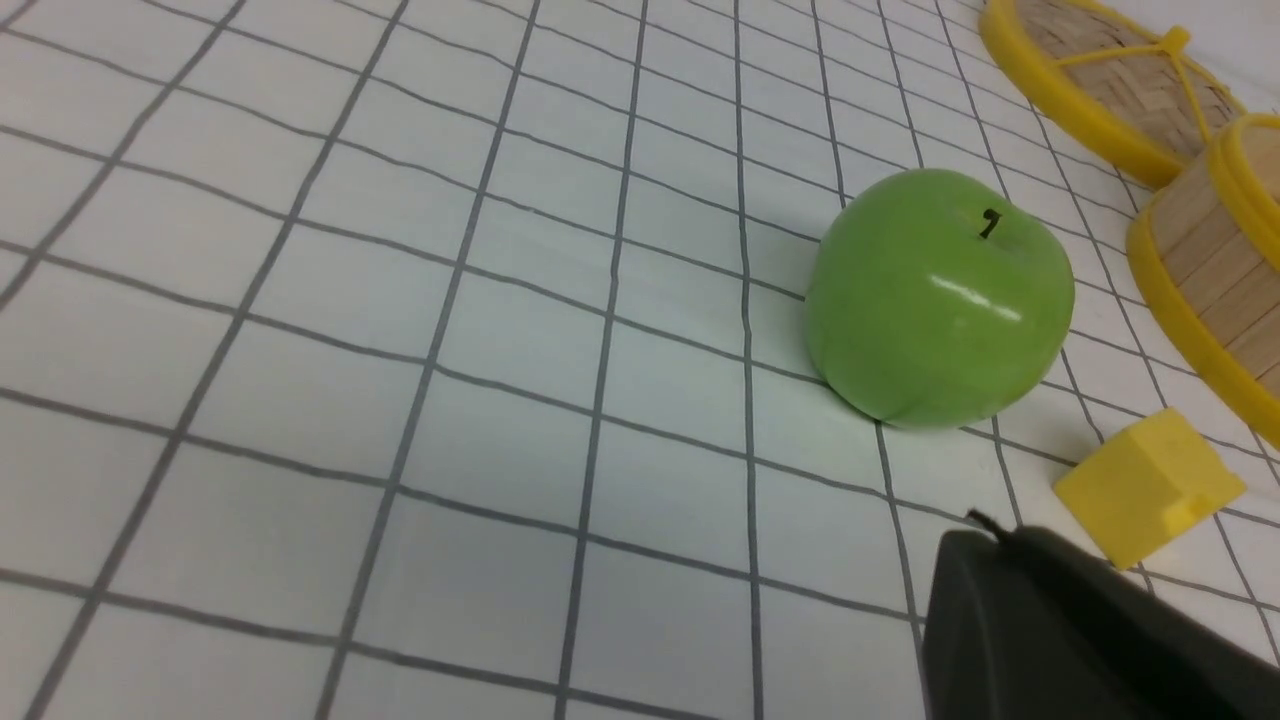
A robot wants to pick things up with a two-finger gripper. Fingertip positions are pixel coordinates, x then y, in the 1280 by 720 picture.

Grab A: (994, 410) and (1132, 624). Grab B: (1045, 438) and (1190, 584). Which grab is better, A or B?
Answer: B

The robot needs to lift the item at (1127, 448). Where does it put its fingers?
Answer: [[1042, 405], [1217, 609]]

